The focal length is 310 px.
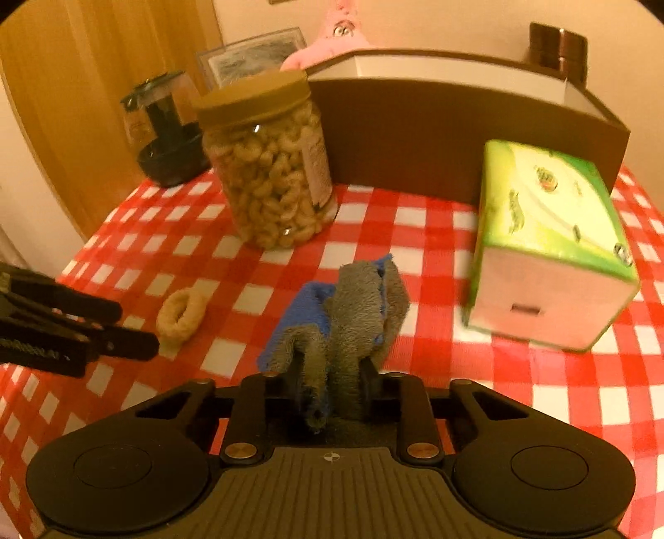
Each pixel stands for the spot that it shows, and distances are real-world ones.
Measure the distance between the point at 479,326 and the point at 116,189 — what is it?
1.746 feet

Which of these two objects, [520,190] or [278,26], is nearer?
[520,190]

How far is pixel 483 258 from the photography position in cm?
14.4

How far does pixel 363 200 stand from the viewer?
301 mm

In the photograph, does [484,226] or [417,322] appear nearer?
[484,226]

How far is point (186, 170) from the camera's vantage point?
39.0 cm

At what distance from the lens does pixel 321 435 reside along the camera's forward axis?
4.41 inches

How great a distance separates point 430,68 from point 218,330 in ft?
1.498

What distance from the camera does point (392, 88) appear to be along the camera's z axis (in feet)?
0.708

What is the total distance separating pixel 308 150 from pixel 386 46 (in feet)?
1.532

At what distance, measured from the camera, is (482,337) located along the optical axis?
0.185m

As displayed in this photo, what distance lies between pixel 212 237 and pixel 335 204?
5.10 inches

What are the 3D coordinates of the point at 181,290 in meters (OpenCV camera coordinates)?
(-0.121, 0.003, 0.238)

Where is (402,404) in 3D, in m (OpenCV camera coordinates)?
(0.019, 0.031, 0.077)

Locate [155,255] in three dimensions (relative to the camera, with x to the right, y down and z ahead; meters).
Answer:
(-0.190, -0.034, 0.303)

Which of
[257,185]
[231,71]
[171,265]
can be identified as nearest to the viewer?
[257,185]

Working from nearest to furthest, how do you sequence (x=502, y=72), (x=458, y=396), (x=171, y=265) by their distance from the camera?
(x=458, y=396), (x=171, y=265), (x=502, y=72)

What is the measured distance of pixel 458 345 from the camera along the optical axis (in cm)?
18.5

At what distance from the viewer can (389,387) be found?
3.65 inches

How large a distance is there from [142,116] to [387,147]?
0.319 meters

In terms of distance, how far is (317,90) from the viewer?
24.5cm

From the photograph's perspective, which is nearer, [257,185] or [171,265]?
[257,185]

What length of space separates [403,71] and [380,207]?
0.938ft
